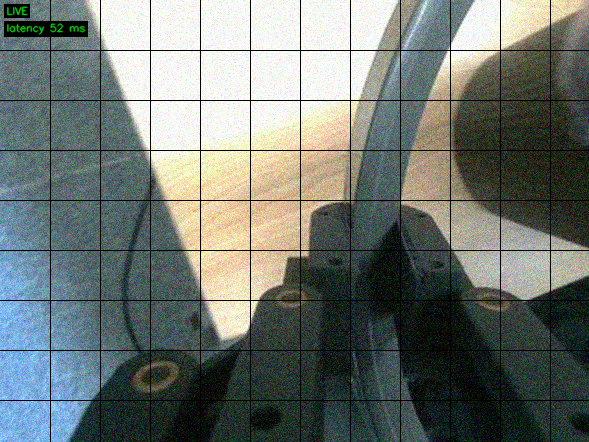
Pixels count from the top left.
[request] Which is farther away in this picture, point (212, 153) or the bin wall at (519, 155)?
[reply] point (212, 153)
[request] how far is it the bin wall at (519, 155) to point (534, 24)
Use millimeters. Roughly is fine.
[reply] 202
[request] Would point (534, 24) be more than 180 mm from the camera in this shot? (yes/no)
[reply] Yes
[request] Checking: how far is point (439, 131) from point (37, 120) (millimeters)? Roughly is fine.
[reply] 920
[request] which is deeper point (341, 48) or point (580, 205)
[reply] point (341, 48)
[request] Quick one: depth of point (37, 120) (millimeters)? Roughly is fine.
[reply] 953
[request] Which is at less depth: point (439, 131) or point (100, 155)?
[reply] point (439, 131)
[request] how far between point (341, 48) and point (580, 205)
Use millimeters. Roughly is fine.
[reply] 253
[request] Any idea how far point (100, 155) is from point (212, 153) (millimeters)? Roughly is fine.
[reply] 705
